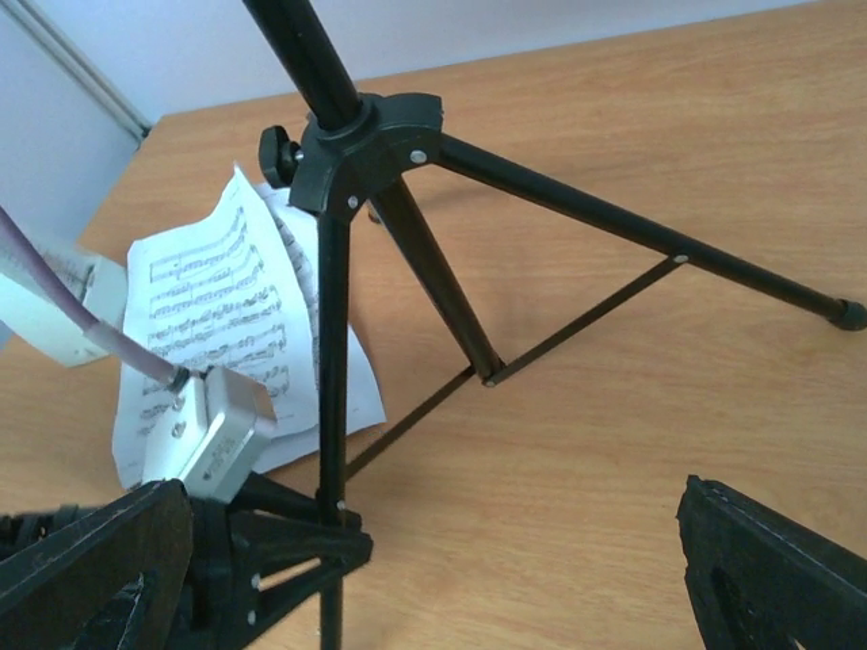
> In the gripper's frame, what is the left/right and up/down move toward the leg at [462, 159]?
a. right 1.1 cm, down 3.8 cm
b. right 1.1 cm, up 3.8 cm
b
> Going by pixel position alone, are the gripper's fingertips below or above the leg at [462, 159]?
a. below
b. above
a
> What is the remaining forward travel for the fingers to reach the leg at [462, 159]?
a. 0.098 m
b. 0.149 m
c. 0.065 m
b
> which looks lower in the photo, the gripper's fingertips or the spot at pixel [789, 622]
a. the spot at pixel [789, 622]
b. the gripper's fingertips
a
